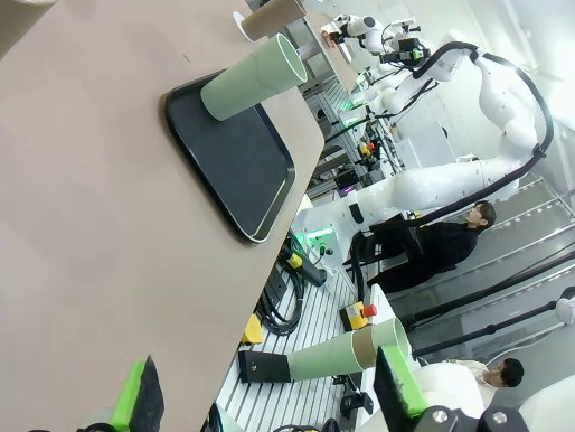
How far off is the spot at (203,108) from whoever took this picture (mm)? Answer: Around 618 mm
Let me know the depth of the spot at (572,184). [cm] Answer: Around 378.7 cm
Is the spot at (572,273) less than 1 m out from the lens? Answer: No
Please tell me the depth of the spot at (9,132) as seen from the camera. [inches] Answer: Around 11.5 in
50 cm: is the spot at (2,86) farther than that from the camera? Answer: No
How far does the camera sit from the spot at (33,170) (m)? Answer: Around 0.307 m
